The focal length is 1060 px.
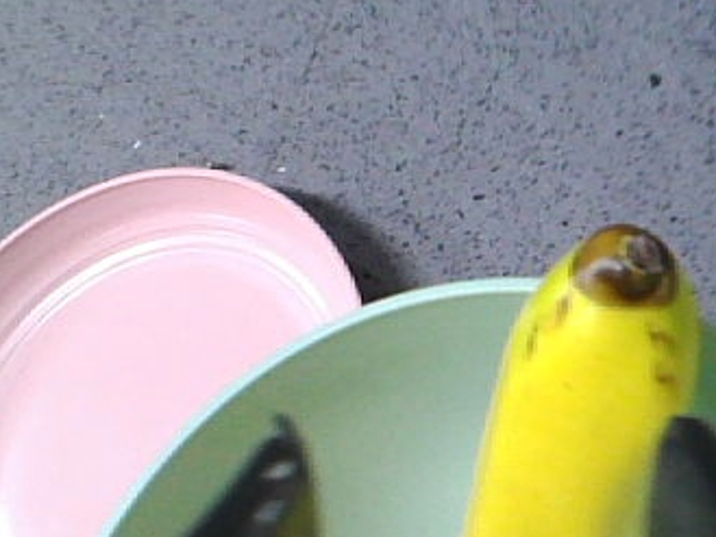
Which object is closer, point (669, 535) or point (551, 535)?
point (669, 535)

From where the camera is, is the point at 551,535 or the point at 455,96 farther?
the point at 455,96

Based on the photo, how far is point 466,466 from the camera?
26.4 centimetres

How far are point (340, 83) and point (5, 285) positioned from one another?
0.478ft

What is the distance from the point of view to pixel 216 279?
0.382 meters

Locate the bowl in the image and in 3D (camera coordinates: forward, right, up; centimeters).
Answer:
(410, 414), at (25.7, 1.3, -3.5)

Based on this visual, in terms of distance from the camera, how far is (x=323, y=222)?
38.3 cm

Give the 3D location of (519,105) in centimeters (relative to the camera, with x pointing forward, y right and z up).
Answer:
(36.7, 5.6, 5.7)

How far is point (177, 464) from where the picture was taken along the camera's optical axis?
0.256 metres

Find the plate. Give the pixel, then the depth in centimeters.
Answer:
(83, 390), 39.5 centimeters

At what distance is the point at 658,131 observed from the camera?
13.31 inches

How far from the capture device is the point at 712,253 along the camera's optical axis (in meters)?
0.312

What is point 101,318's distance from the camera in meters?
0.404

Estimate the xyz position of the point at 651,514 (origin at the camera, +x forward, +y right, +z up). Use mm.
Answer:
(98, 27, -23)

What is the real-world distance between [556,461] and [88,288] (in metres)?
0.253

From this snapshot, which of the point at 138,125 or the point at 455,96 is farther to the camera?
the point at 138,125

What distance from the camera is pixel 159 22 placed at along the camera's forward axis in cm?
47.6

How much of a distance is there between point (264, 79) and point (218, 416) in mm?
210

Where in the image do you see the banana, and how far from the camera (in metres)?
[573, 522], 0.203 metres
